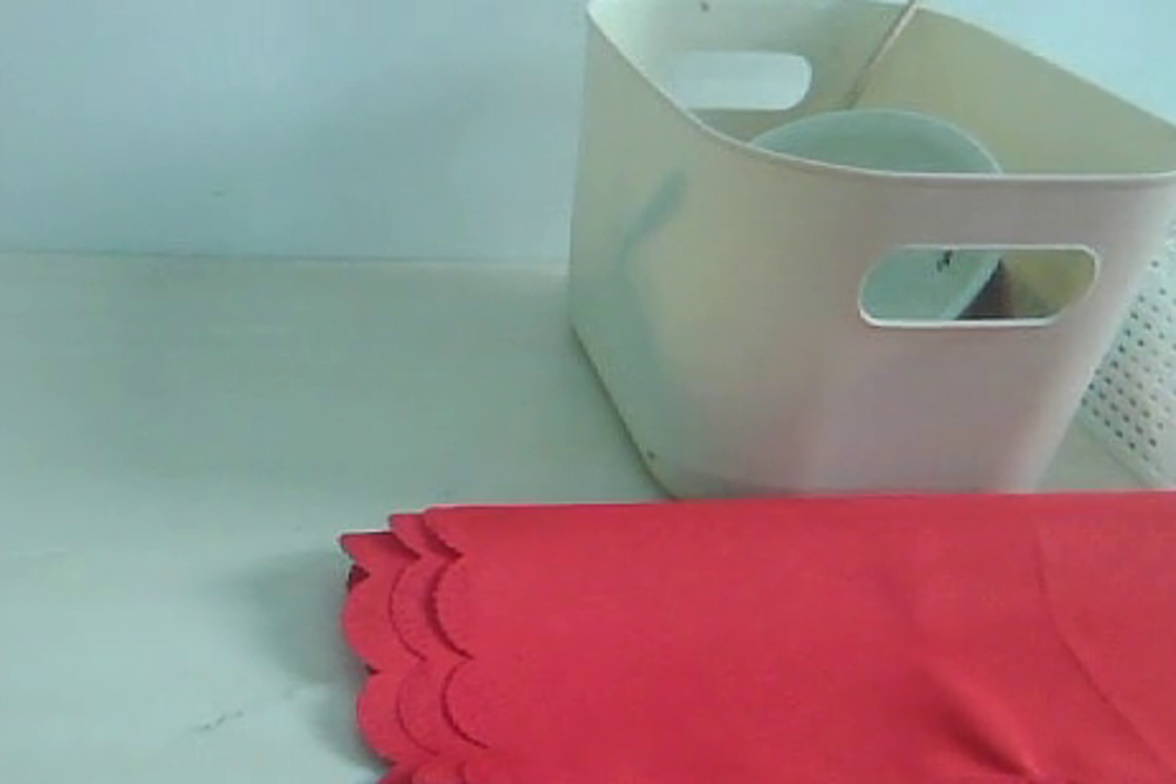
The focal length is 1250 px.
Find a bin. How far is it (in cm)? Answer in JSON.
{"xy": [795, 352], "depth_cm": 42.2}
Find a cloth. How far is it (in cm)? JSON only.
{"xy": [823, 759], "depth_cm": 37.0}
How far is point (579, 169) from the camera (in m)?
0.55
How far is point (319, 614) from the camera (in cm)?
42.2
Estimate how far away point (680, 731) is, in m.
0.38
